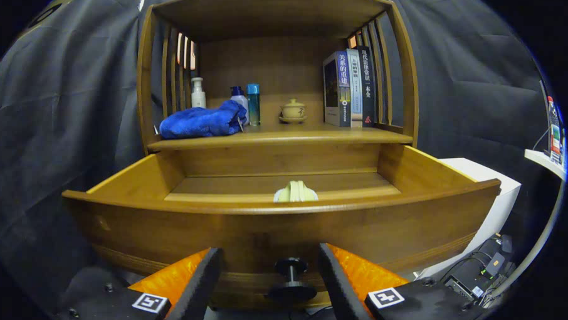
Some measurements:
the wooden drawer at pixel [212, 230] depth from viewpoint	14 centimetres
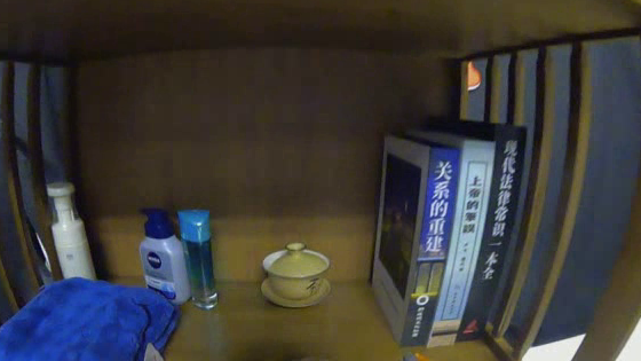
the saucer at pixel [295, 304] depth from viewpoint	46 centimetres
